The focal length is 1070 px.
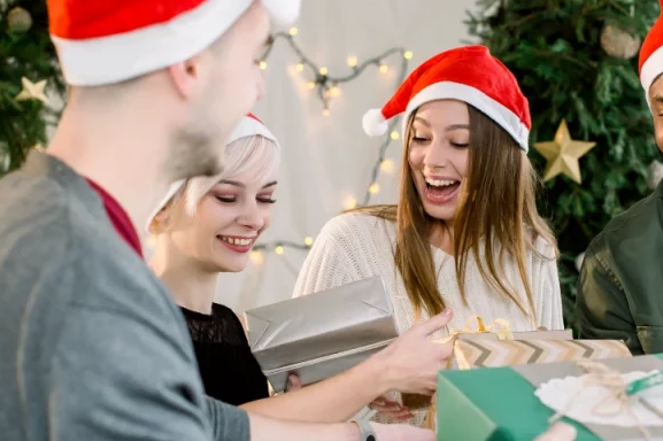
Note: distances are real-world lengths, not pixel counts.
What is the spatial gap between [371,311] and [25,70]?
206cm

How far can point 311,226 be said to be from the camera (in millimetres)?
4530

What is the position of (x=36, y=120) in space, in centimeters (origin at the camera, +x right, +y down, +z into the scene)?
(-99, -34, 365)

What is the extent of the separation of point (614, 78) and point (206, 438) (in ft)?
8.13

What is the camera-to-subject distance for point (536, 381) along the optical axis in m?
1.43

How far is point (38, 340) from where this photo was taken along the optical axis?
1.04 m

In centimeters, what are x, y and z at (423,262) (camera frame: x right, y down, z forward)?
(21, 9, 239)

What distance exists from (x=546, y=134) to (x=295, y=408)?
5.69ft

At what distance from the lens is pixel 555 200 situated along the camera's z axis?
3.43 m

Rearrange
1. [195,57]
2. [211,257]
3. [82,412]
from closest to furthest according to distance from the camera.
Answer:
[82,412], [195,57], [211,257]

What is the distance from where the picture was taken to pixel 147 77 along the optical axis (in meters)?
1.23

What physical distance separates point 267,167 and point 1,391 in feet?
4.30

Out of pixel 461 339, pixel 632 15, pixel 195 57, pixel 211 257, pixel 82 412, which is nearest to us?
pixel 82 412

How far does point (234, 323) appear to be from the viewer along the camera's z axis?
2275mm

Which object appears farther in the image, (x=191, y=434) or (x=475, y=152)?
(x=475, y=152)

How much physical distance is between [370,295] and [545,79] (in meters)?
1.56

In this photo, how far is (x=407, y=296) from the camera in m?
2.36

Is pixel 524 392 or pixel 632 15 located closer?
pixel 524 392

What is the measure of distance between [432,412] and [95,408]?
2.90 ft

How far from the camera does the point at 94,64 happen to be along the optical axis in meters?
1.22

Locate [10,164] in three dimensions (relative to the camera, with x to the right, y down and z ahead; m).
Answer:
(-1.10, -0.19, 3.73)

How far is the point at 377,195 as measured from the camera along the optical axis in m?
4.55
